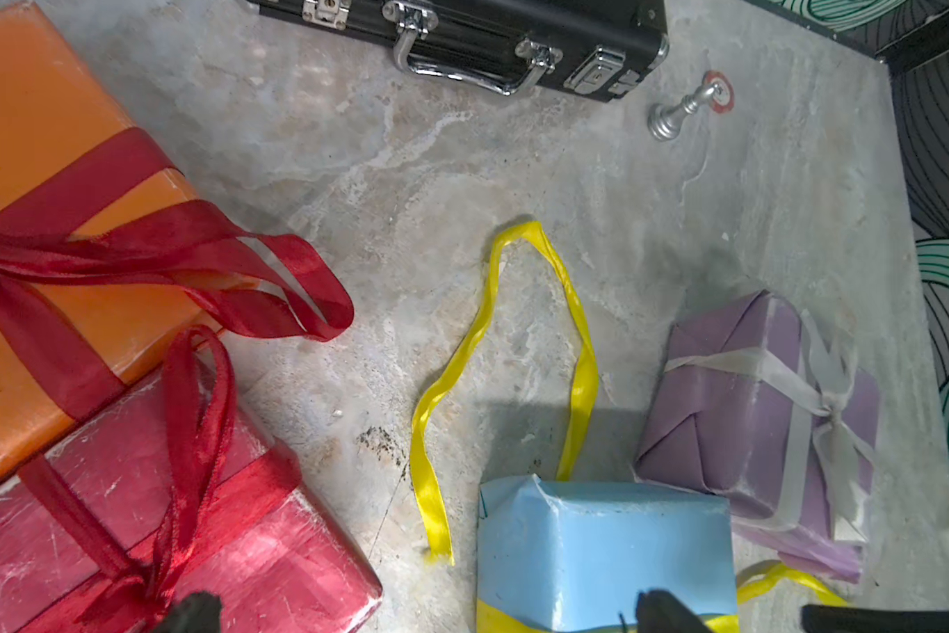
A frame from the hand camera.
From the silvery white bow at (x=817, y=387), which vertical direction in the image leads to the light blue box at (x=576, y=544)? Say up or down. down
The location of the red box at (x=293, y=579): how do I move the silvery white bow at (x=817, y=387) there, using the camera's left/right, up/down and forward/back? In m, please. left by 0.326, then down by 0.062, then back by 0.132
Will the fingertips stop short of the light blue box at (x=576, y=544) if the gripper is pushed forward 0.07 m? yep
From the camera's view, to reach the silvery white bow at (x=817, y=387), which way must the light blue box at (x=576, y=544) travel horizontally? right
